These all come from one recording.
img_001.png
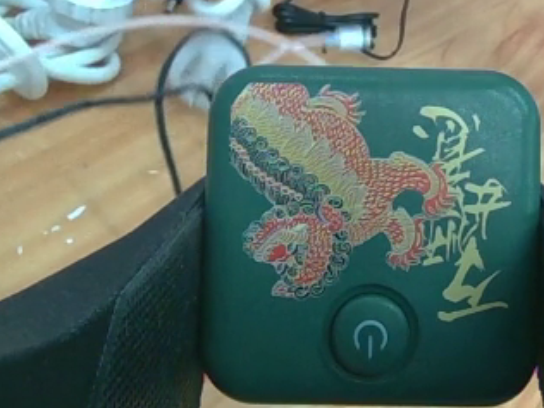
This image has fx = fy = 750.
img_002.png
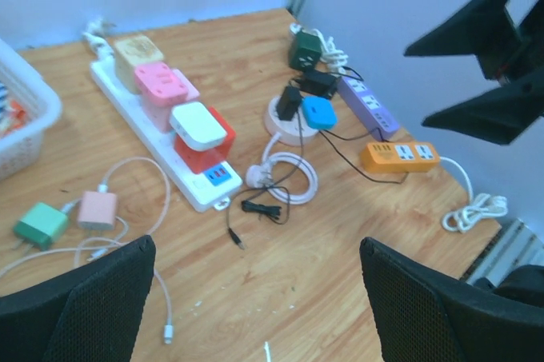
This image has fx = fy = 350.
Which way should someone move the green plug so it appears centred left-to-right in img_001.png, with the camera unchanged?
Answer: Left
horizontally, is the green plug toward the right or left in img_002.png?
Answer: Left
